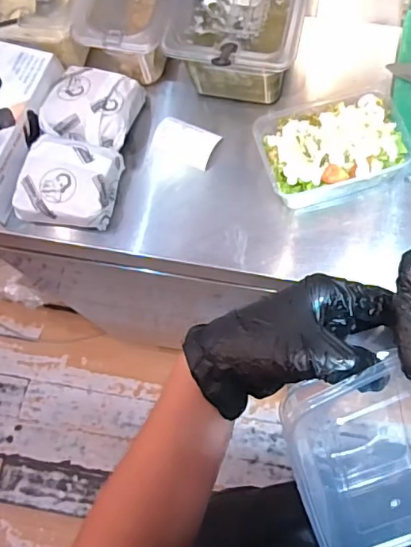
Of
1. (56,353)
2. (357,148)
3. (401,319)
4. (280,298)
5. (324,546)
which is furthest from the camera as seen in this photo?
(56,353)

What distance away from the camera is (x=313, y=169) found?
566mm

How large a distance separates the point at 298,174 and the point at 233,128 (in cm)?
17.6

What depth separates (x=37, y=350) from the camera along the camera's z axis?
1.394 metres

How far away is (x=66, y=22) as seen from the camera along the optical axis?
25.21 inches

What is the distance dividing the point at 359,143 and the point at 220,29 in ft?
0.703

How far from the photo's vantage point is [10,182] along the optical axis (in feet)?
2.097

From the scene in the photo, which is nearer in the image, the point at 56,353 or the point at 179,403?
the point at 179,403

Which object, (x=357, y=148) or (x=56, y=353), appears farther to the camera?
(x=56, y=353)

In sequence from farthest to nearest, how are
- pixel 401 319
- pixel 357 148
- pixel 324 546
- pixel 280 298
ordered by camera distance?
1. pixel 357 148
2. pixel 324 546
3. pixel 280 298
4. pixel 401 319

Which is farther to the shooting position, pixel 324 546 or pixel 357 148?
pixel 357 148

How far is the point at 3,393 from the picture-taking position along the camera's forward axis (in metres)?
1.356

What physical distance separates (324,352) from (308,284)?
0.155 ft

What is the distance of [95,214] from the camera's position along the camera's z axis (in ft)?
1.974

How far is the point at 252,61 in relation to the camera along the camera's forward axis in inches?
22.87

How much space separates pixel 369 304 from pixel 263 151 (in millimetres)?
326

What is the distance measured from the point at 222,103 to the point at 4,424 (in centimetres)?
101.1

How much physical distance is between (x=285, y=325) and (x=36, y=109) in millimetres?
487

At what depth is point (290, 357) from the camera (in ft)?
0.922

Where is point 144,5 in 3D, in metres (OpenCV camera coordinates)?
(-0.070, -0.333, 0.675)

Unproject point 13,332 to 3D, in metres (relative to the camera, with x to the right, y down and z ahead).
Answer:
(-0.486, 0.157, 1.398)

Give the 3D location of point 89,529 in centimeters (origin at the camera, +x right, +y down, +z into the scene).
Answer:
(-7.4, 16.8, 33.9)

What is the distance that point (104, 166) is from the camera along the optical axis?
621 millimetres
